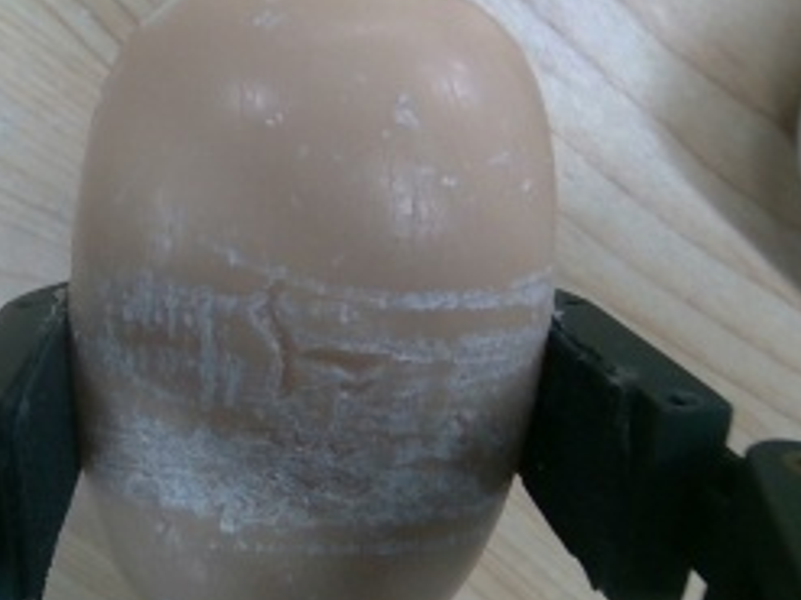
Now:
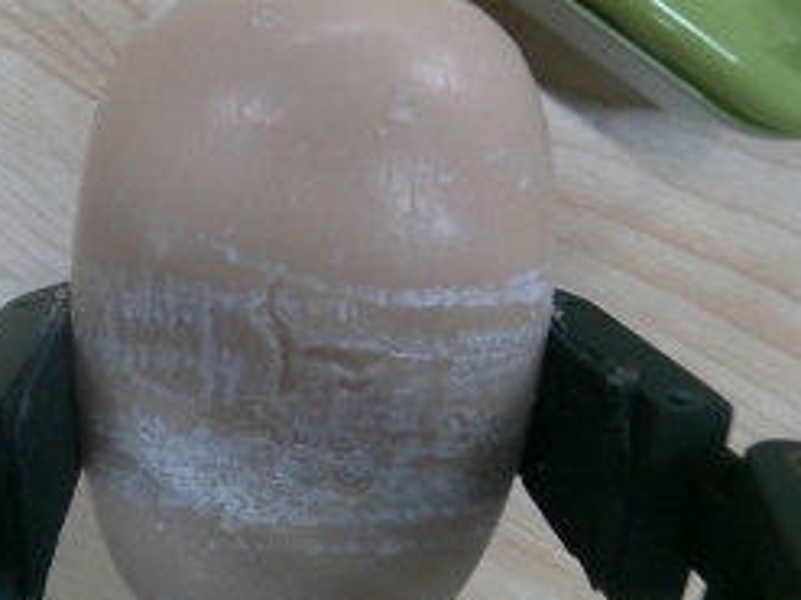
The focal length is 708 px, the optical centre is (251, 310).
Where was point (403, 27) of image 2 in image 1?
moved
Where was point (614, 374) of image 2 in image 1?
on the gripper
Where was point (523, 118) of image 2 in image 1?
moved
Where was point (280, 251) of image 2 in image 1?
moved
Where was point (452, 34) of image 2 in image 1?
moved
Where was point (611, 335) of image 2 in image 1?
on the gripper
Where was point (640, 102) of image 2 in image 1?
out of view
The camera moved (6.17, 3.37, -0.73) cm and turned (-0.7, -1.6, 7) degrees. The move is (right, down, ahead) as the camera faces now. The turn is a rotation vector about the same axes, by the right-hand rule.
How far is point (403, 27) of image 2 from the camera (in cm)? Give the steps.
Match in image 1: it moved, so can't triangulate
Estimated depth: about 6.8 cm
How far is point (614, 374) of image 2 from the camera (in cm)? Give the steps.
Match in image 1: it moves with the camera, so can't triangulate
Estimated depth: about 7.3 cm
